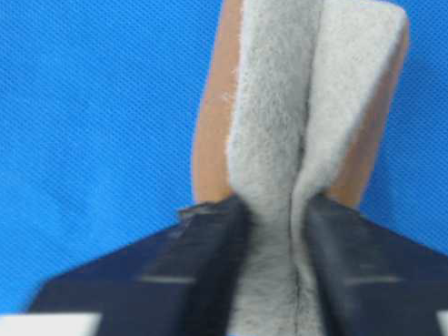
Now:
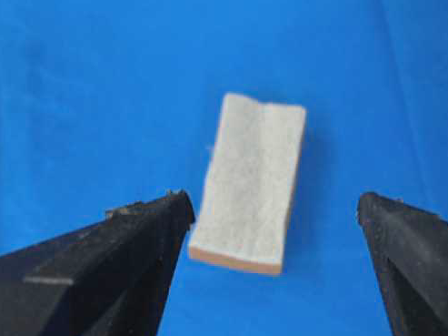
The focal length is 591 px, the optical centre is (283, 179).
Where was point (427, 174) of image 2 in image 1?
out of view
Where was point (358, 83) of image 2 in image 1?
out of view
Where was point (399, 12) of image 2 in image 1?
out of view
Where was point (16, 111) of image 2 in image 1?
out of view
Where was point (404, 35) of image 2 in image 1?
out of view
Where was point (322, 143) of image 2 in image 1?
[430, 71]
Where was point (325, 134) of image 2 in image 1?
[439, 51]
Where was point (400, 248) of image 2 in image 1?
on the gripper
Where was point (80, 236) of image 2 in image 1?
on the gripper
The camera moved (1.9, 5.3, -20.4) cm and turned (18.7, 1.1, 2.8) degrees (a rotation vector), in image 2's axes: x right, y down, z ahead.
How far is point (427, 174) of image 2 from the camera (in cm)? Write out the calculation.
Same point in image 1: out of view, so can't triangulate
Depth by eye ≈ 40.4 cm
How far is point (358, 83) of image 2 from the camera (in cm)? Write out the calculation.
Same point in image 1: out of view, so can't triangulate
Depth by eye ≈ 42.7 cm
